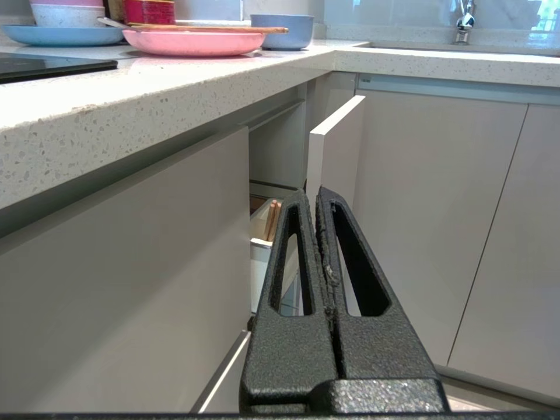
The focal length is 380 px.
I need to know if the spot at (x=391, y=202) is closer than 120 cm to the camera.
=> yes
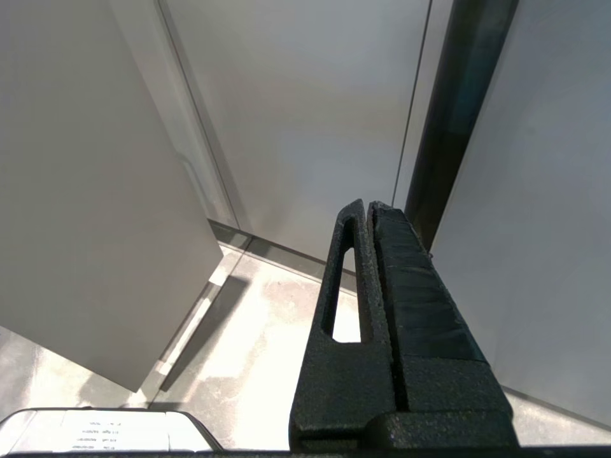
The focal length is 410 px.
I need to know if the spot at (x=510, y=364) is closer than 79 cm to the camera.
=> yes
